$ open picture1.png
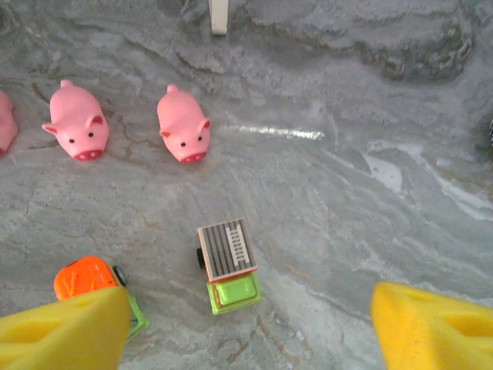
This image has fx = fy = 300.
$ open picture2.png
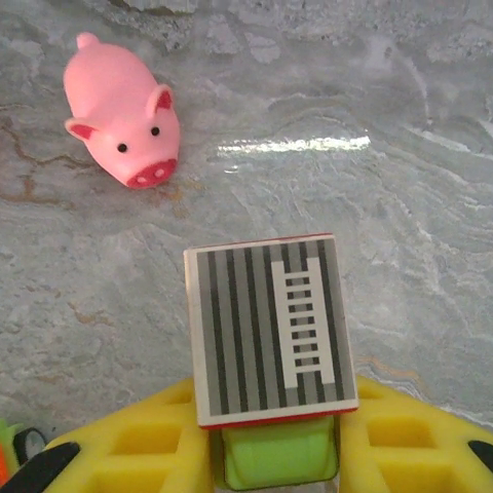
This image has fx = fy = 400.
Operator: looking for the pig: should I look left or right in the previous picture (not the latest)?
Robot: left
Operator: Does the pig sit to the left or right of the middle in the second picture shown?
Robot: left
